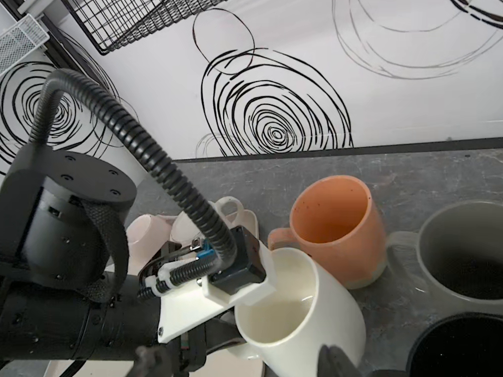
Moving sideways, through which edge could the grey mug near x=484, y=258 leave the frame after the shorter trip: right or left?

right

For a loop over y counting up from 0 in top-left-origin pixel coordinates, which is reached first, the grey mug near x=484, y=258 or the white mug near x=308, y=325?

the grey mug

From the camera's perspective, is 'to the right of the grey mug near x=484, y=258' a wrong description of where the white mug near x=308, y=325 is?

yes

